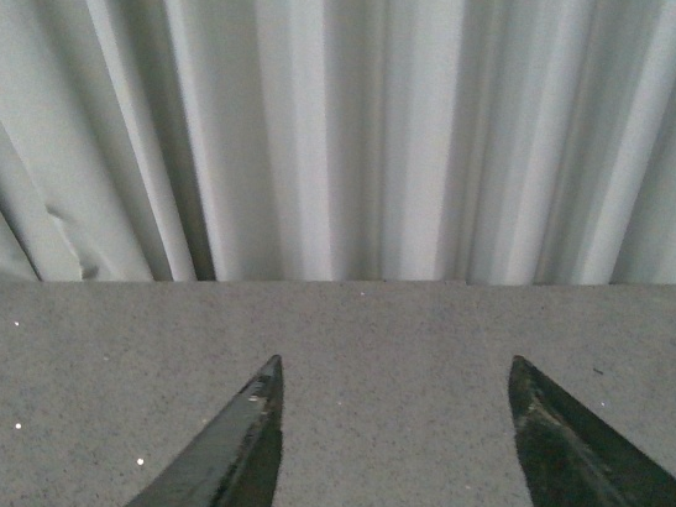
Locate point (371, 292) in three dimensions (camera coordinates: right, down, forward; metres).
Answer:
(0.042, 0.049, 0.620)

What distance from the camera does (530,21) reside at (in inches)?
19.75

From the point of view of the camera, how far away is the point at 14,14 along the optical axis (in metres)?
0.46

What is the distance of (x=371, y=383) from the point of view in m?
0.48

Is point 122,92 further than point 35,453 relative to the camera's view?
Yes

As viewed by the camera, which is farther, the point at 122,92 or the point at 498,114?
the point at 498,114

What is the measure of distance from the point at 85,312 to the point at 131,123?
0.24m

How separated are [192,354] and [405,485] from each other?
263mm

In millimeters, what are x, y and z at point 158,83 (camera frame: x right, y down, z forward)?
(-194, -184, 536)

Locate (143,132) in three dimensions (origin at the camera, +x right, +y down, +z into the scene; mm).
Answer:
(-208, -129, 531)

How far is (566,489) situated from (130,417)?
0.46 metres

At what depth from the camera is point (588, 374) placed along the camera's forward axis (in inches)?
19.14

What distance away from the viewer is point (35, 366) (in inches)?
20.38

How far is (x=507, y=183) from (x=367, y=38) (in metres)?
0.23

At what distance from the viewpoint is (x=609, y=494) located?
0.218ft

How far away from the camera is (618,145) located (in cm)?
53.3

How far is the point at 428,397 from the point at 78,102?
473mm

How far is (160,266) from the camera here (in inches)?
26.17

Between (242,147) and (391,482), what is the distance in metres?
0.39

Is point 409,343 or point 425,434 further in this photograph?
point 409,343

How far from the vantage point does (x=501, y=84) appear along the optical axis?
1.795 feet

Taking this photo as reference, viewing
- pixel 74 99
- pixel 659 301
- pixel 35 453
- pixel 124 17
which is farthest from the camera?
pixel 659 301

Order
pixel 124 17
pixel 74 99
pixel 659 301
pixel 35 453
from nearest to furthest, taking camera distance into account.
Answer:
1. pixel 35 453
2. pixel 124 17
3. pixel 74 99
4. pixel 659 301
